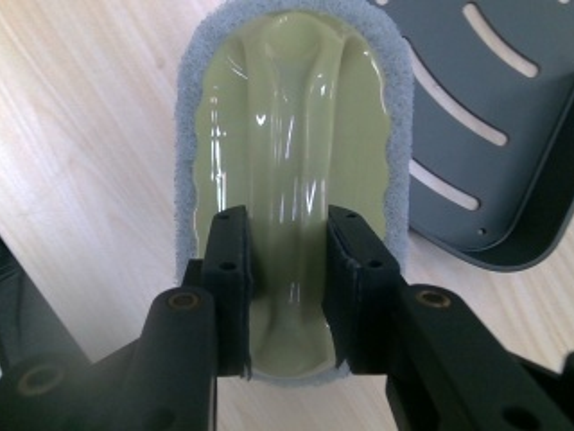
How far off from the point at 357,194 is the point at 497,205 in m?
0.17

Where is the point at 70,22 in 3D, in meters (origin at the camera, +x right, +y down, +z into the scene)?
(-0.129, -0.115, 0.219)

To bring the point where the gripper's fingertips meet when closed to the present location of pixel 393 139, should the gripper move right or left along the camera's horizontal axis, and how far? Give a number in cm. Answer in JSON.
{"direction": "right", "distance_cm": 3.3}

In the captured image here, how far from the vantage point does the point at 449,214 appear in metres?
0.24

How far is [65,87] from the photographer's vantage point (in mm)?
225

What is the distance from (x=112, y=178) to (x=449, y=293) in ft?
0.71

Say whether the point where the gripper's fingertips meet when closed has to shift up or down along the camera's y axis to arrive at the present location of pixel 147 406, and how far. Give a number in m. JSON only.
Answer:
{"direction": "down", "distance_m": 0.018}

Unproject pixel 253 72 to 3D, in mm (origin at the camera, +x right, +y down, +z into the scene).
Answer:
(-8, -35, 95)

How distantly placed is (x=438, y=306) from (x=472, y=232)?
0.642 ft

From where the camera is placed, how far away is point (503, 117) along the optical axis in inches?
9.37

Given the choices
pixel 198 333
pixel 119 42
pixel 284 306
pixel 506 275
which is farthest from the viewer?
pixel 506 275

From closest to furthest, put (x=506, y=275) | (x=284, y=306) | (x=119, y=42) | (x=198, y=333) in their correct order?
(x=198, y=333) → (x=284, y=306) → (x=119, y=42) → (x=506, y=275)

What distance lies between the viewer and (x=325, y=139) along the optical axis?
96 mm

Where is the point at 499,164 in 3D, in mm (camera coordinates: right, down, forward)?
(124, -30, 242)

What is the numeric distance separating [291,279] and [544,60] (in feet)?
0.73

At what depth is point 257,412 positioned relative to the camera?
10.46 inches

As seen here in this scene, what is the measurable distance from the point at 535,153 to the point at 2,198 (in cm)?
32.9

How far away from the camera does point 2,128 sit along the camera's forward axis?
0.743 ft

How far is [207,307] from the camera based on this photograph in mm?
69

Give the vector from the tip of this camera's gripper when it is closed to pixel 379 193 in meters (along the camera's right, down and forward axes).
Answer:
(0.029, -0.013, 0.004)

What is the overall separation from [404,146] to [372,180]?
0.01 meters

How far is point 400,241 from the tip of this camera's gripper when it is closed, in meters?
0.04

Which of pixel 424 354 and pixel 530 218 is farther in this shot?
pixel 530 218

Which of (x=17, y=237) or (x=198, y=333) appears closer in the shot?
(x=198, y=333)

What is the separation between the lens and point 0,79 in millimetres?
222

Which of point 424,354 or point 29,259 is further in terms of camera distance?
point 29,259

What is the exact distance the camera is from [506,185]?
24.4 cm
